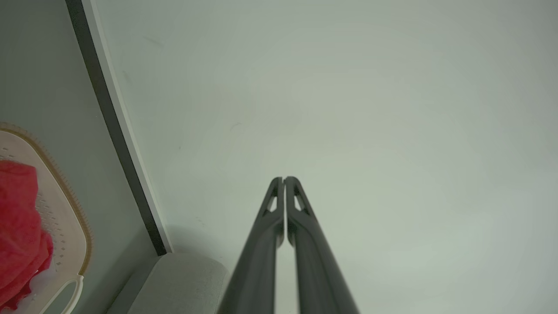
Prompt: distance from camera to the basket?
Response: Around 35.8 cm.

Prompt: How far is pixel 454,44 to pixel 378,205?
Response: Estimated: 49.5 cm.

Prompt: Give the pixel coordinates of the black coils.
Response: This photo doesn't show any black coils.

